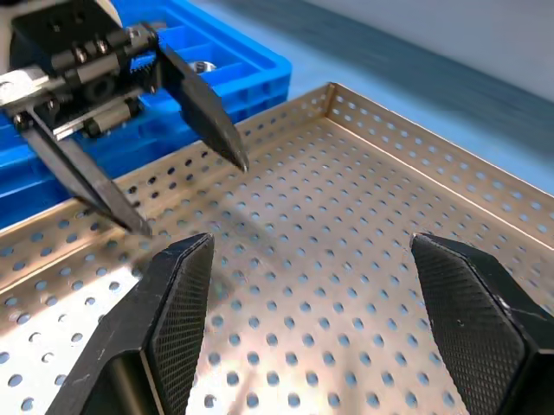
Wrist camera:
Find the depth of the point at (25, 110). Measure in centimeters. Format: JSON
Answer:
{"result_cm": 13.5}
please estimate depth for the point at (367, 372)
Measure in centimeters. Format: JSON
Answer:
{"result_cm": 18.6}
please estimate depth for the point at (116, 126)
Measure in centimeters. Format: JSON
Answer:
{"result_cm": 17.3}
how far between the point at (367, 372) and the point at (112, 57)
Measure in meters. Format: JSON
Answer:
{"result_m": 0.205}
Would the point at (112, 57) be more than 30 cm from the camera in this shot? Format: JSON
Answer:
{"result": false}
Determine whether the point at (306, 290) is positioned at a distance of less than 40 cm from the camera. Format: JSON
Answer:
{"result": true}
